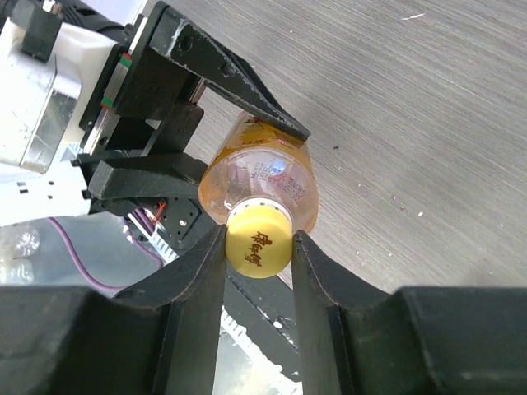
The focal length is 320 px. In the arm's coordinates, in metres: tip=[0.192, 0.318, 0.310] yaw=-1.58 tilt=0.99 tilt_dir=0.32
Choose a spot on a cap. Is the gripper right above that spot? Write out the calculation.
Cap: at (258, 240)
Spot straight below the gripper: (258, 236)
Gap right in the image ~ 0.009 m
Gap up in the image ~ 0.000 m
Image right, in the arm's axes = (cos(yaw), sin(yaw)) = (cos(-1.58), sin(-1.58)) = (-0.009, -1.000)
Image up, in the arm's axes = (-sin(yaw), cos(yaw)) = (1.000, -0.009)
Move = gap right * image right + gap up * image up = 0.009 * (-0.009, -1.000) + 0.000 * (1.000, -0.009) = (0.000, -0.009) m
Goal = tip + move = (0.192, 0.318) + (0.000, -0.009) = (0.192, 0.309) m
Distance to move = sqrt(0.000**2 + (-0.009)**2) = 0.009 m
Lined up (within 0.02 m)? 0.009 < 0.02, so yes
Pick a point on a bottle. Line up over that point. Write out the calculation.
Bottle: at (258, 191)
Spot straight below the gripper: (258, 236)
Gap right in the image ~ -0.004 m
Gap up in the image ~ 0.021 m
Image right, in the arm's axes = (cos(yaw), sin(yaw)) = (cos(-1.58), sin(-1.58)) = (-0.009, -1.000)
Image up, in the arm's axes = (-sin(yaw), cos(yaw)) = (1.000, -0.009)
Move = gap right * image right + gap up * image up = -0.004 * (-0.009, -1.000) + 0.021 * (1.000, -0.009) = (0.021, 0.004) m
Goal = tip + move = (0.192, 0.318) + (0.021, 0.004) = (0.213, 0.322) m
Distance to move = sqrt(0.021**2 + 0.004**2) = 0.021 m
Lined up already (within 0.02 m)? 0.021 >= 0.02, so no
